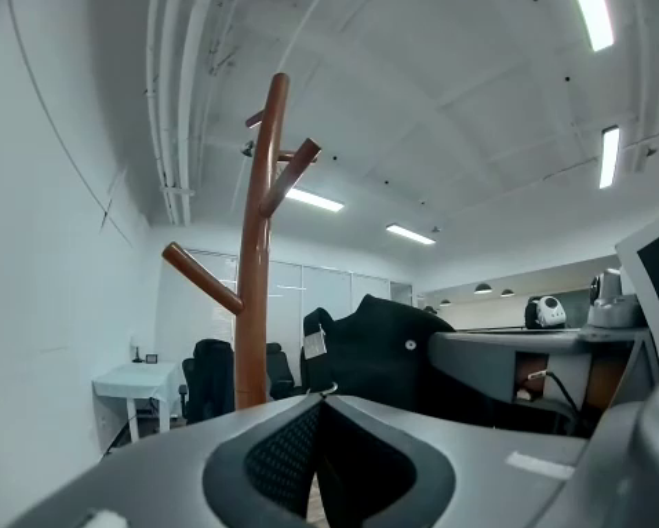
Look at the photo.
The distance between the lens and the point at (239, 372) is 0.17 m.
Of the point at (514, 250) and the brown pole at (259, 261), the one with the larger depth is the point at (514, 250).
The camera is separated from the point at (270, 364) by 2.57 m.
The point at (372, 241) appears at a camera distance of 4.64 m.
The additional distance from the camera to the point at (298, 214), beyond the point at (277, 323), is 0.56 m.
